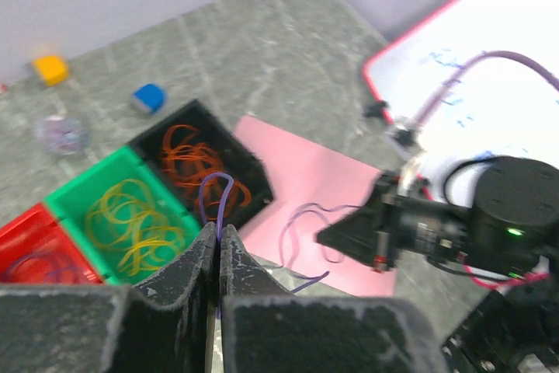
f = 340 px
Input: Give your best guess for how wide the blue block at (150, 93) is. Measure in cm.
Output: Probably around 4.6 cm.
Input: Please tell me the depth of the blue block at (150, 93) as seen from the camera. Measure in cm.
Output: Estimated at 54.1 cm.
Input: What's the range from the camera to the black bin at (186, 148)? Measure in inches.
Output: Close to 19.8 in.
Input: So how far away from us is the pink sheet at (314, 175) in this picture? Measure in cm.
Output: It's 54.7 cm away.
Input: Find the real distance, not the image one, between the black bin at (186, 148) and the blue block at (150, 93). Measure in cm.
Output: Straight line: 11.9 cm.
